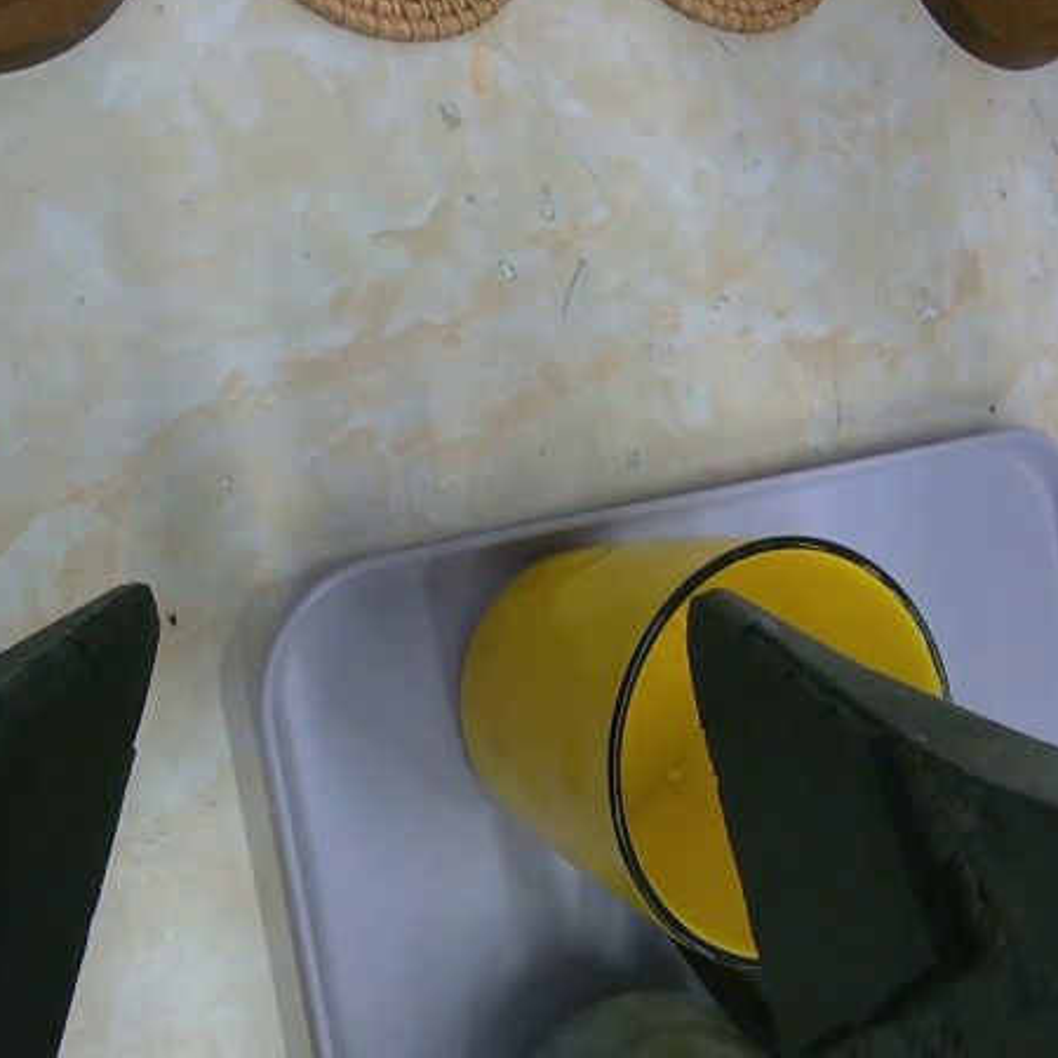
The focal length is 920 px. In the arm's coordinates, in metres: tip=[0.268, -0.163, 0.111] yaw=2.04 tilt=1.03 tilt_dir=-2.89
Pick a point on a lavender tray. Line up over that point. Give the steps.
Lavender tray: at (358, 918)
Going straight down, the gripper lands at: (309, 611)
Gap right in the picture ≈ 0.016 m
Gap up in the picture ≈ -0.079 m
Picture right, in the arm's axes = (cos(yaw), sin(yaw)) = (cos(2.04), sin(2.04)) = (-0.452, 0.892)
Picture up, in the arm's axes = (-sin(yaw), cos(yaw)) = (-0.892, -0.452)
Move = gap right × picture right + gap up × picture up = 0.016 × (-0.452, 0.892) + (-0.079) × (-0.892, -0.452) = (0.063, 0.050) m
Target = tip + move = (0.268, -0.163) + (0.063, 0.050) = (0.331, -0.113) m
Length of the move = √(0.063² + 0.050²) = 0.080 m
Lined up already (within 0.02 m)? 0.080 ≥ 0.02, so no
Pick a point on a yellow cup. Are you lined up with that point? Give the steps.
Yellow cup: at (596, 706)
Going straight down, the gripper lands at: (309, 611)
Gap right in the picture ≈ 0.043 m
Gap up in the picture ≈ -0.017 m
Picture right, in the arm's axes = (cos(yaw), sin(yaw)) = (cos(2.04), sin(2.04)) = (-0.452, 0.892)
Picture up, in the arm's axes = (-sin(yaw), cos(yaw)) = (-0.892, -0.452)
Move = gap right × picture right + gap up × picture up = 0.043 × (-0.452, 0.892) + (-0.017) × (-0.892, -0.452) = (-0.004, 0.046) m
Target = tip + move = (0.268, -0.163) + (-0.004, 0.046) = (0.264, -0.117) m
Length of the move = √((-0.004)² + 0.046²) = 0.046 m
Lined up (within 0.02 m)? 0.046 ≥ 0.02, so no
